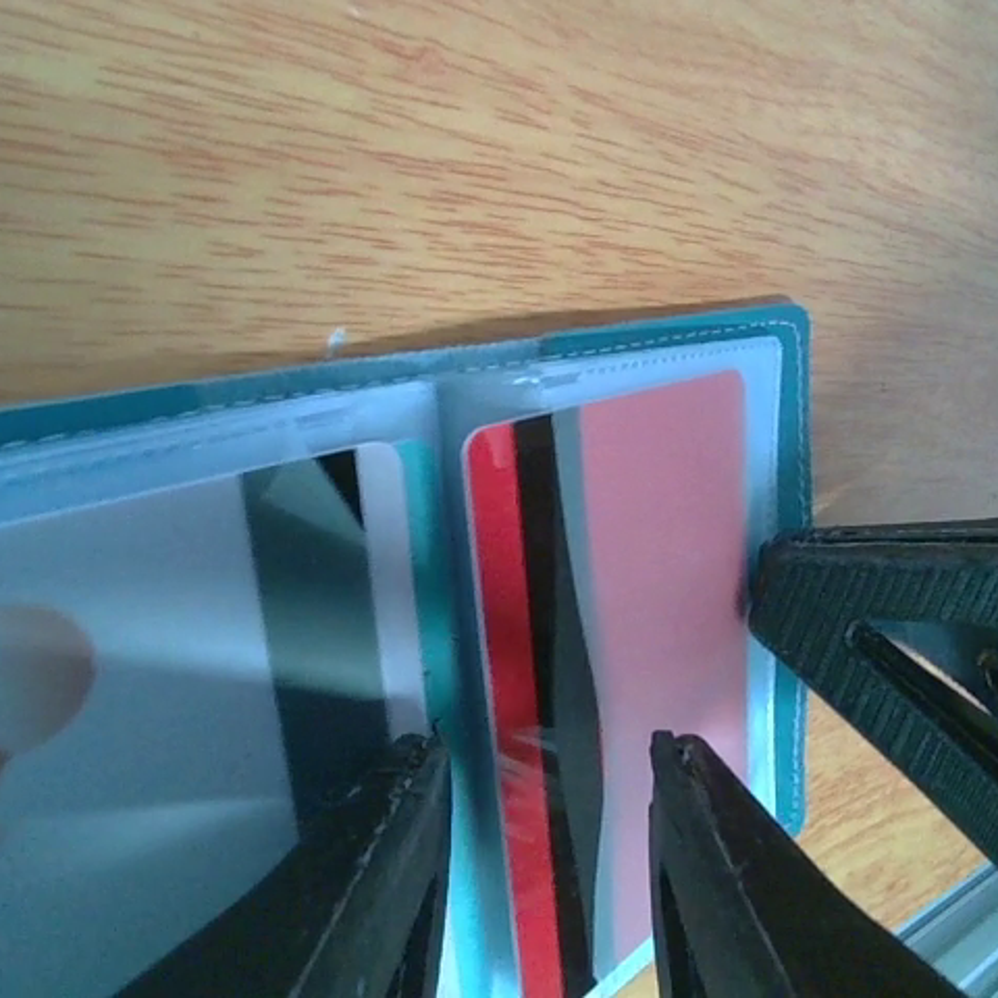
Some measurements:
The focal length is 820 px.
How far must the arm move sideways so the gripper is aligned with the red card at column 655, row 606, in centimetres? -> 1.5 to the right
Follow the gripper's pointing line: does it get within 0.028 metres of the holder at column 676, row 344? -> No
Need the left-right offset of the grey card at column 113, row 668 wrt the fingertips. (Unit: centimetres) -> 4.0 to the left
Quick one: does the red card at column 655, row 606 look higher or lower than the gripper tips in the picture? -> Higher
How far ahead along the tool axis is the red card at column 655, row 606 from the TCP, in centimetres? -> 2.6
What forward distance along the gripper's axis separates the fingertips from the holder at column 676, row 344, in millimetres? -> 45
